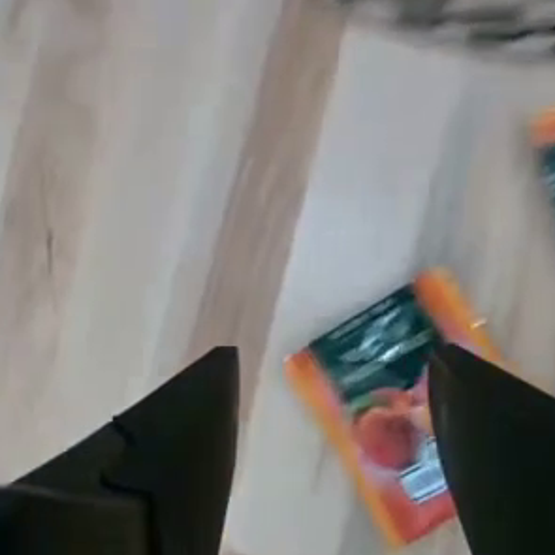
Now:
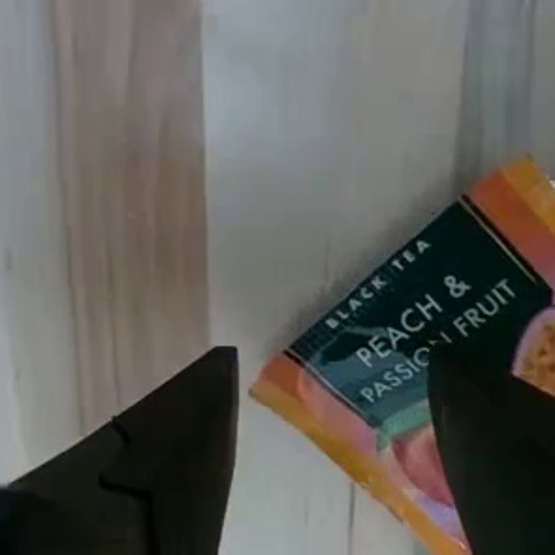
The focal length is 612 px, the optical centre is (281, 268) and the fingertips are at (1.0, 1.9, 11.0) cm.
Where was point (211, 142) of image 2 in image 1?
[297, 237]
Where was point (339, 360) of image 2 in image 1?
[333, 358]
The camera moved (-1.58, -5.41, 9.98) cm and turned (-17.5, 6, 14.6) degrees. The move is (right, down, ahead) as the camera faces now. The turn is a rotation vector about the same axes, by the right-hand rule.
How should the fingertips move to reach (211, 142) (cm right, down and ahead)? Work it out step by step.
Same point in image 1: (297, 237)
Lens distortion: small
Corrected for the turn = (297, 237) rotated by (17.5, -6, -14.6) degrees = (198, 47)
Parallax in y = 47 - 142 = -95 px
Pixels from centre = 47 - 268 = -221 px
Depth = (focal length · move down - pixels from centre · move ahead) / parallax = (612 · (-5.41) - (-221) · 9.98) / (-95) = (-3310.92 - (-2205.58)) / (-95) = -1105.34 / (-95) = 11.6 cm
Right of the camera = (x - centre x) · depth / focal length = (211 - 281) · 11.6 / 612 = -1.3 cm
Down from the camera = (y - centre y) · depth / focal length = (142 - 268) · 11.6 / 612 = -2.4 cm
From the fingertips = (right, down, depth) - fingertips = (-1.3, -2.4, 11.6) - (1.0, 1.9, 11.0) = (-2.3, -4.3, 0.6) cm
Would the fingertips close on that exact spot? no
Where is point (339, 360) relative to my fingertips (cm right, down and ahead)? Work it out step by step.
Same point in image 1: (333, 358)
Lens distortion: small
Corrected for the turn = (333, 358) rotated by (17.5, -6, -14.6) degrees = (266, 164)
Parallax in y = 164 - 360 = -196 px
Pixels from centre = 164 - 268 = -104 px
Depth = (focal length · move down - pixels from centre · move ahead) / parallax = (612 · (-5.41) - (-104) · 9.98) / (-196) = (-3310.92 - (-1037.92)) / (-196) = -2273 / (-196) = 11.6 cm
Right of the camera = (x - centre x) · depth / focal length = (339 - 281) · 11.6 / 612 = 1.1 cm
Down from the camera = (y - centre y) · depth / focal length = (360 - 268) · 11.6 / 612 = 1.7 cm
From the fingertips = (right, down, depth) - fingertips = (1.1, 1.7, 11.6) - (1.0, 1.9, 11.0) = (0.1, -0.2, 0.6) cm
Would the fingertips close on that exact spot? maybe
